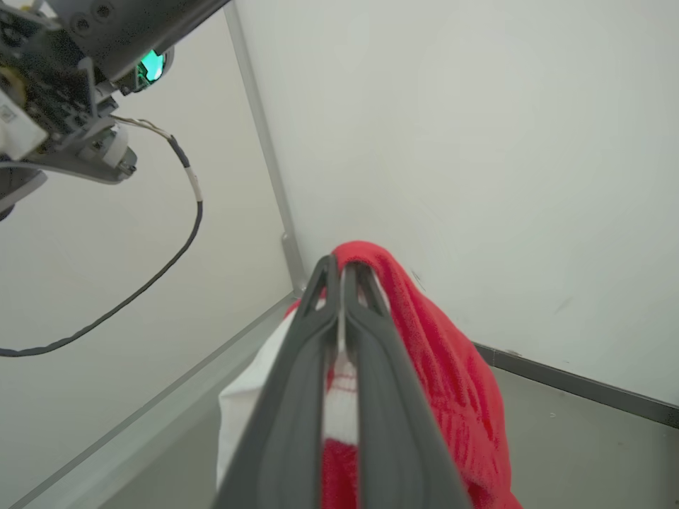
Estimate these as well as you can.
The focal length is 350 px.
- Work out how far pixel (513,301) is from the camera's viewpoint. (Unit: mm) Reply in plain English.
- Estimated at 613 millimetres.
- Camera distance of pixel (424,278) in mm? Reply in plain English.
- The camera is 699 millimetres from pixel (424,278).
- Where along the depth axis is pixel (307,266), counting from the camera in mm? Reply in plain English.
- That's 902 millimetres.
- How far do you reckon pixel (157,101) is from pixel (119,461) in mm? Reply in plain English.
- Somewhere around 648 millimetres.
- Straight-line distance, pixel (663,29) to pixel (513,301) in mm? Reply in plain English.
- ~408 millimetres
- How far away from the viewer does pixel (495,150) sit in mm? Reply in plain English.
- Roughly 522 millimetres from the viewpoint.
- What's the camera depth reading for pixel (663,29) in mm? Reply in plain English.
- Estimated at 355 millimetres.
